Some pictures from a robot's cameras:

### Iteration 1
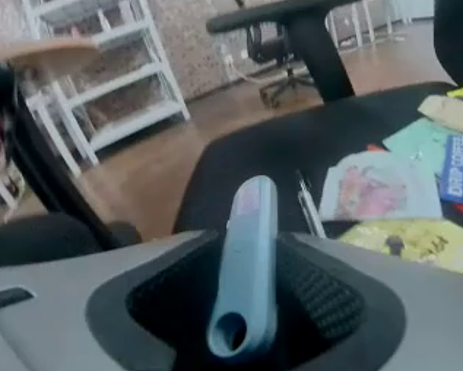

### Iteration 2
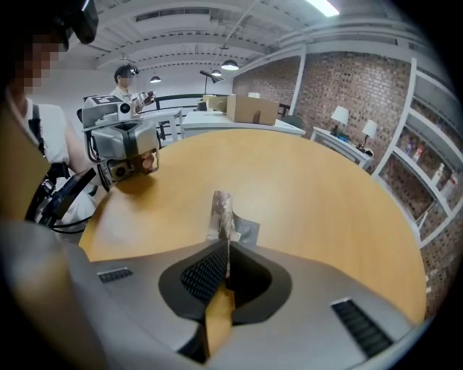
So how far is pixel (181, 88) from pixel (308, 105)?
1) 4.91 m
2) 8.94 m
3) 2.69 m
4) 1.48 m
3) 2.69 m
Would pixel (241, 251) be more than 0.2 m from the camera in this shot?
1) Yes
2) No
2) No
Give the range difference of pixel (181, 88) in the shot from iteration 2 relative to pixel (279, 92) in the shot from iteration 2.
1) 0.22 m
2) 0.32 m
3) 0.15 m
2) 0.32 m
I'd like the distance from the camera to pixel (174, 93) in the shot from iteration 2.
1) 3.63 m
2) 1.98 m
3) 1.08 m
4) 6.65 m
2) 1.98 m
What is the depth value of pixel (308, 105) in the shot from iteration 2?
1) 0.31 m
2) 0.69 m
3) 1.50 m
3) 1.50 m
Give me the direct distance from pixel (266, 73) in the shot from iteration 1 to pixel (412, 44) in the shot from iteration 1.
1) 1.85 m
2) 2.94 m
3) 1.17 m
1) 1.85 m
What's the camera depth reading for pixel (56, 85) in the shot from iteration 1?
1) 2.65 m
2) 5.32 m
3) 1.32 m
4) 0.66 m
3) 1.32 m
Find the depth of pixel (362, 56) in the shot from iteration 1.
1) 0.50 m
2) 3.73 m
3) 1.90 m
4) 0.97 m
3) 1.90 m
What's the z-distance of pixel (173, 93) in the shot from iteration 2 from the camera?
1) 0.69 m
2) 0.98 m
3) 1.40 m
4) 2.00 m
4) 2.00 m
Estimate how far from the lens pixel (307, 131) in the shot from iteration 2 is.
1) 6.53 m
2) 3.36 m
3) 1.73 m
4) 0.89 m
3) 1.73 m
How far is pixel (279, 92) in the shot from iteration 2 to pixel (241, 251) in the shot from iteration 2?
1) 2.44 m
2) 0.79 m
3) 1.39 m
1) 2.44 m
